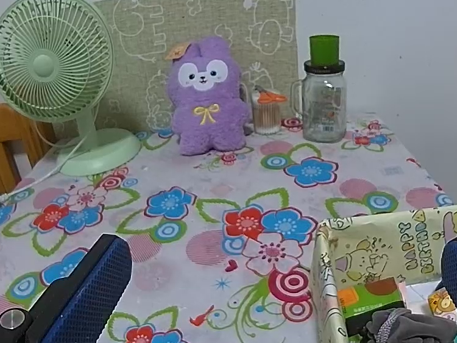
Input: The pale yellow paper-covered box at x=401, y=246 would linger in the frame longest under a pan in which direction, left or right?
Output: Right
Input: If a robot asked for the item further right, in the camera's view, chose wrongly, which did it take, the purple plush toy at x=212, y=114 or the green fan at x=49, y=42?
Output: The green fan
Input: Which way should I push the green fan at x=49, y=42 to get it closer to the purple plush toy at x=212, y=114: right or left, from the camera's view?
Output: Right
